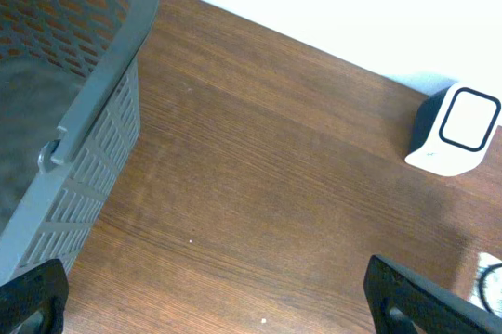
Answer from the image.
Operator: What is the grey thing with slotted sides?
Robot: It is a plastic basket.
Operator: The grey basket at (x=59, y=148) — how far ahead of the fingertips along the approach axis?
Robot: Roughly 10.5 centimetres.
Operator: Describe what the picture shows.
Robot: A grey slotted basket stands at the left of a brown wooden surface, with a small white object with a black-outlined rounded square at the upper right and dark gripper fingers at the bottom.
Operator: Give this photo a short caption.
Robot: Wooden tabletop seen from a gripper
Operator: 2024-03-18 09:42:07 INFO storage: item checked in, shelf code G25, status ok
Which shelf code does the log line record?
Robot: The log line records shelf code G25.
